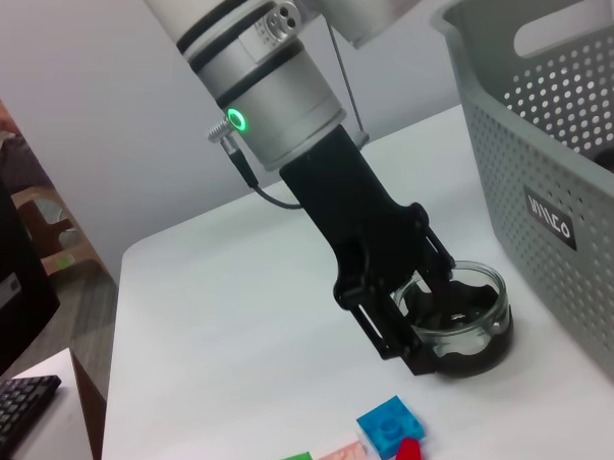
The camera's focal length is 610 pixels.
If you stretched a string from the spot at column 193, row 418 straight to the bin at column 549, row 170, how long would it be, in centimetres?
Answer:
approx. 31 centimetres
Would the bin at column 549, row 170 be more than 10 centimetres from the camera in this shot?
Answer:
yes
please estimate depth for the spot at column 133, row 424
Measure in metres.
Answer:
approx. 0.49 metres
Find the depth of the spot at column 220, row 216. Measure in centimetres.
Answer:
approx. 75 centimetres
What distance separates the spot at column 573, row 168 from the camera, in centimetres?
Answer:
approx. 29 centimetres
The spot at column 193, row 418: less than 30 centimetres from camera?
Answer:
no
